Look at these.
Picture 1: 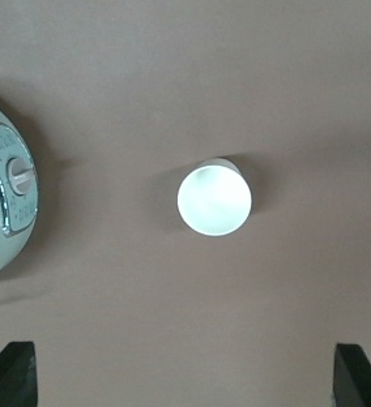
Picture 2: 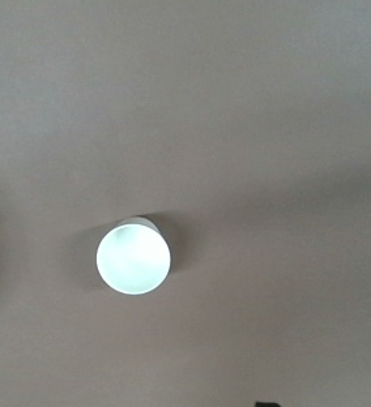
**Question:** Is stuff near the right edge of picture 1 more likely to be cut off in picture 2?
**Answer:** No.

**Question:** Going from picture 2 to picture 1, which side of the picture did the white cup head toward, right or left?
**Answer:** Right.

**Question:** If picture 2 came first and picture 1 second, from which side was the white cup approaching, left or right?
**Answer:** Left.

